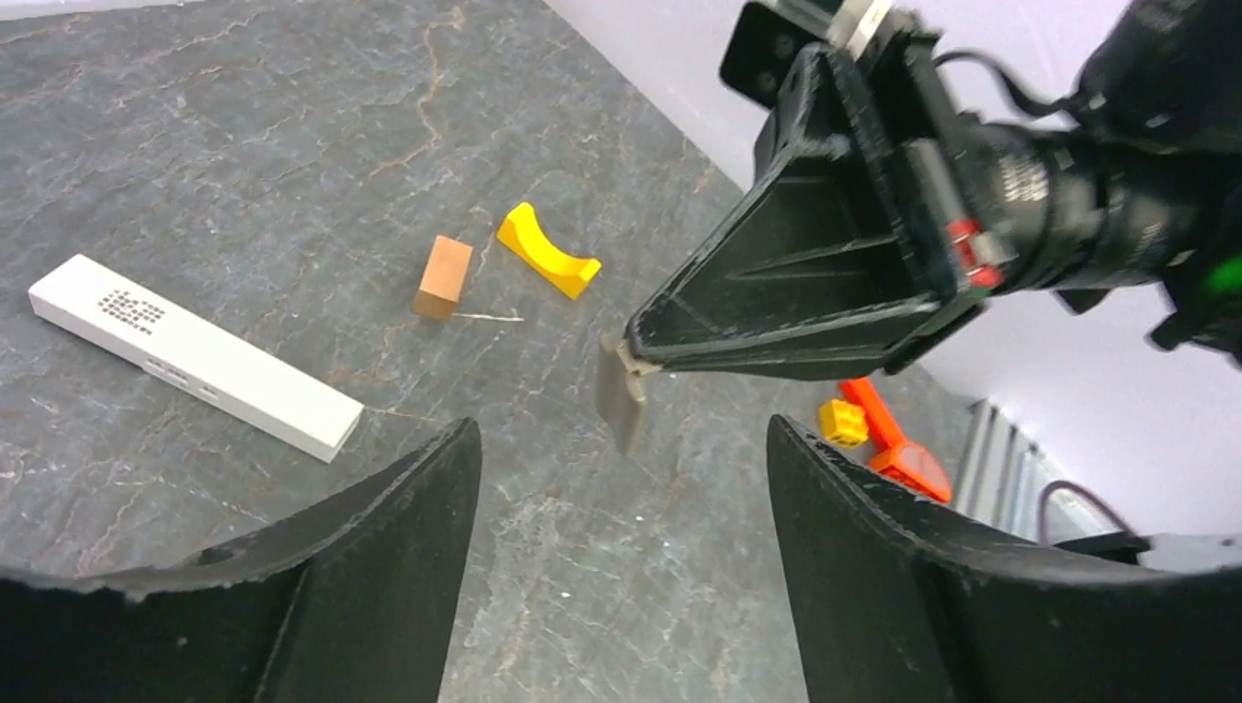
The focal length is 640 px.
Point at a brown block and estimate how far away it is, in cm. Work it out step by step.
Pixel: (441, 284)
Edges: (430, 316), (457, 242)
Size in pixels = sqrt((457 - 430)^2 + (316 - 242)^2) = 79 px
Physical size ≈ 5.3 cm
Distance = focal length * physical size / size in pixels = 640 * 5.3 / 79 = 42.9 cm
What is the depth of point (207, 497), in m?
0.30
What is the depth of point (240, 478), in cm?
30.9
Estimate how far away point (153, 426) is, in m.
0.30
